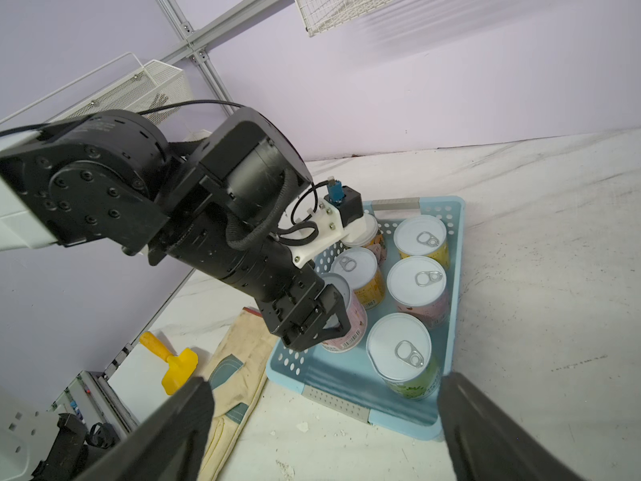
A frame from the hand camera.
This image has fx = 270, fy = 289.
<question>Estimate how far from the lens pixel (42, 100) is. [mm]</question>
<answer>approximately 531 mm</answer>
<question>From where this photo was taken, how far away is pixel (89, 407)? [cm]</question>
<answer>approximately 55.5 cm</answer>
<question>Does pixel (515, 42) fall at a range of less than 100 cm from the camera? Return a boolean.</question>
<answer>true</answer>
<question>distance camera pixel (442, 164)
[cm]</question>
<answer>approximately 57.8 cm</answer>
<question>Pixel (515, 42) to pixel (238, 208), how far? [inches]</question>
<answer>approximately 20.3 in</answer>
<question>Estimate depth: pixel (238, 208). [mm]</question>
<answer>approximately 191 mm</answer>
